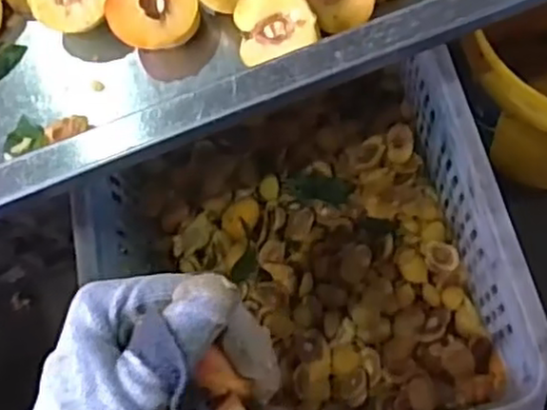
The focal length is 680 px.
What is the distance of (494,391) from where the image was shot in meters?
0.660

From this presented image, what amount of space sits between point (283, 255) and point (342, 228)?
72 mm

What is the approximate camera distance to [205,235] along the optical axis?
73.8 cm

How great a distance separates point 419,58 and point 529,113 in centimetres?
12.3

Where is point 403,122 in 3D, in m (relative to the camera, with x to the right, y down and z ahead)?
(0.155, -0.098, 0.788)

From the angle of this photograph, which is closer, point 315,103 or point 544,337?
point 544,337

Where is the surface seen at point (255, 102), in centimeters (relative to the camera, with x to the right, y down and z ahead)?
(-1.1, -6.6, 42.9)

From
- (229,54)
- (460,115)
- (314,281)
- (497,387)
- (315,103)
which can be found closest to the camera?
(229,54)

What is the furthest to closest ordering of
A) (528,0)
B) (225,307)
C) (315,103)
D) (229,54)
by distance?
(315,103)
(229,54)
(528,0)
(225,307)

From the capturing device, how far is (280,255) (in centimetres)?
76.0

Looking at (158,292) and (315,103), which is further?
(315,103)

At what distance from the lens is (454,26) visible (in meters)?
0.419

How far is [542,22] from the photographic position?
85.9 centimetres

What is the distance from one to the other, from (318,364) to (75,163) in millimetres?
361

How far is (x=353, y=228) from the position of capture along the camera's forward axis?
2.465 feet

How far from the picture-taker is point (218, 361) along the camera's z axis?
30.6cm

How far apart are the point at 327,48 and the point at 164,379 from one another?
0.237 metres

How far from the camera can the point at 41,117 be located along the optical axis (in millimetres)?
510

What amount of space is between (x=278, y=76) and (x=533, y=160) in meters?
0.422

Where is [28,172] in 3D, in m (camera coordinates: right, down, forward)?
(-0.152, -0.022, 0.443)

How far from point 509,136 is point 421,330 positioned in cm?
23.2

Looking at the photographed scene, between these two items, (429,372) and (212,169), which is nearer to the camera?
(429,372)

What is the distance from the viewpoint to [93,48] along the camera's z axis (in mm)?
517
